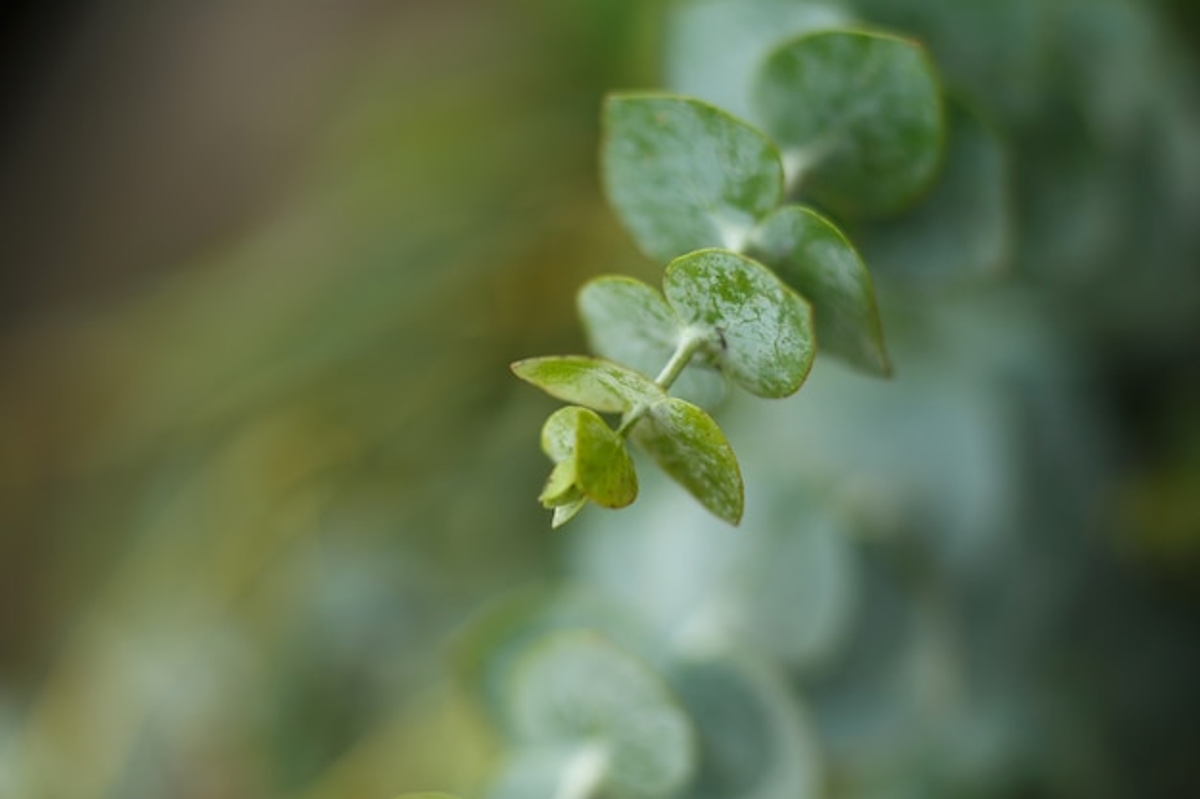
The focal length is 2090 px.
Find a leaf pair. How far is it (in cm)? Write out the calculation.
Position in the image: (606, 449)
Edge pixels: (512, 368), (742, 489)
Size in the image = sqrt((742 - 512)^2 + (489 - 368)^2) = 260 px
True size ≈ 3.3 cm
Depth = focal length * true size / size in the image = 2090 * 3.3 / 260 = 26.5 cm
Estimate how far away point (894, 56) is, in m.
0.308
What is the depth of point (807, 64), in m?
0.314
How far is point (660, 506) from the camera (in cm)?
42.3
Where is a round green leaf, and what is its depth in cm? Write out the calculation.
Position in the image: (853, 119)
Edge pixels: (786, 45), (919, 194)
Size in the image = sqrt((919 - 786)^2 + (194 - 45)^2) = 200 px
True size ≈ 3.0 cm
Depth = focal length * true size / size in the image = 2090 * 3.0 / 200 = 31.4 cm
